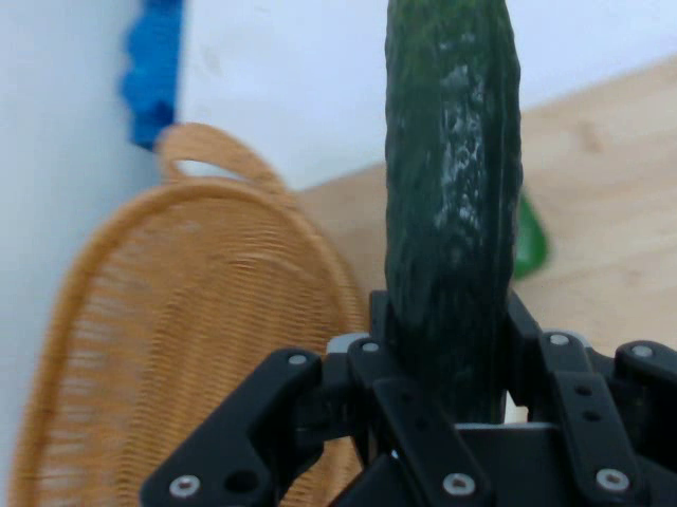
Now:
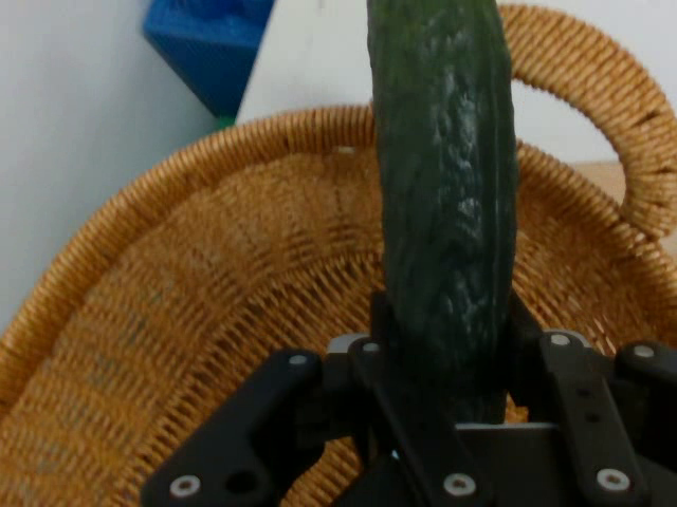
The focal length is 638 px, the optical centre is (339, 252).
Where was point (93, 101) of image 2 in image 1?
[109, 208]
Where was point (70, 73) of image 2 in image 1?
[87, 195]
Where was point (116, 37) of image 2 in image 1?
[115, 162]
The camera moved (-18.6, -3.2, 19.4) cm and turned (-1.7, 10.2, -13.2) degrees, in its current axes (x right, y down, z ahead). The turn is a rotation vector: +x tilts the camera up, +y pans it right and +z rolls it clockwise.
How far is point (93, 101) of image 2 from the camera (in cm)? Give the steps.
Match in image 1: (109, 208)
Lens distortion: small
Without the rotation = (109, 208) rotated by (1.7, -10.2, 13.2) degrees = (-9, 115)
Parallax in x = -9 - 93 = -102 px
Pixels from centre = -9 - 339 = -348 px
Depth = (focal length × move right - pixels from centre × move ahead) / parallax = (638 × (-18.6) - (-348) × 19.4) / (-102) = (-11866.8 - (-6751.2)) / (-102) = -5115.6 / (-102) = 50.2 cm
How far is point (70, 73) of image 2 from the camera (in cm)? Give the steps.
Match in image 1: (87, 195)
Lens distortion: small
Without the rotation = (87, 195) rotated by (1.7, -10.2, 13.2) degrees = (-32, 95)
Parallax in x = -32 - 70 = -102 px
Pixels from centre = -32 - 339 = -371 px
Depth = (focal length × move right - pixels from centre × move ahead) / parallax = (638 × (-18.6) - (-371) × 19.4) / (-102) = (-11866.8 - (-7197.4)) / (-102) = -4669.4 / (-102) = 45.8 cm
